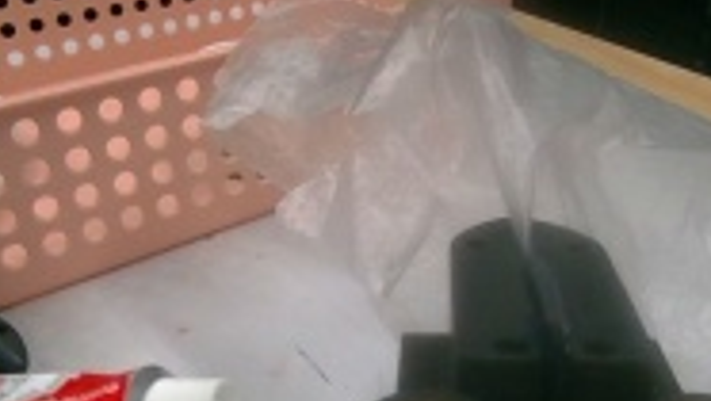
Distance from the spot at pixel [632, 364] to the spot at pixel [682, 74] in centimetres? The vector from the spot at pixel [682, 74] to the spot at pixel [632, 364] has a length of 51.9 centimetres.
What's the as-the-crow-flies distance from the spot at pixel [185, 169] to the spot at pixel [170, 234] in centimetres? The spot at pixel [170, 234] lies at a distance from the spot at pixel [185, 169] of about 3.0 centimetres.
The spot at pixel [17, 108] and the spot at pixel [86, 32]: distance in centimetres? The direct distance between the spot at pixel [17, 108] and the spot at pixel [86, 32] works out to 22.5 centimetres.
what is distance of the spot at pixel [17, 108] to the camera
Measure in centimetres. The photo places the spot at pixel [17, 108] at a depth of 29.2 centimetres.
How much distance separates the camera from the spot at pixel [632, 364] in centimetres? The depth of the spot at pixel [632, 364] is 7.4 centimetres.
i need the depth for the spot at pixel [86, 32]
Measure in centimetres. The estimated depth of the spot at pixel [86, 32] from the camera is 50.4 centimetres.
I'm trying to figure out how much farther back the spot at pixel [682, 74] is than the spot at pixel [345, 311]. Any idea in centimetres? The distance from the camera to the spot at pixel [682, 74] exceeds that to the spot at pixel [345, 311] by 22.9 centimetres.
